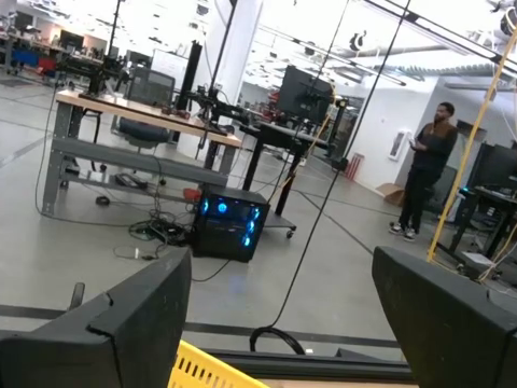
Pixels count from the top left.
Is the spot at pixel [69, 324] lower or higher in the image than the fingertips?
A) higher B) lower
B
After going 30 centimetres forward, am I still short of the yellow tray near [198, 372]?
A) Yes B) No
B
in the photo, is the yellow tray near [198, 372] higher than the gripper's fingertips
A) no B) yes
A
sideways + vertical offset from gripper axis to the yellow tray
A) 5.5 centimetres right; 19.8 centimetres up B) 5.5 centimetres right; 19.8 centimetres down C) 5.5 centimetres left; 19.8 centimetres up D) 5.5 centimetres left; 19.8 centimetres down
D
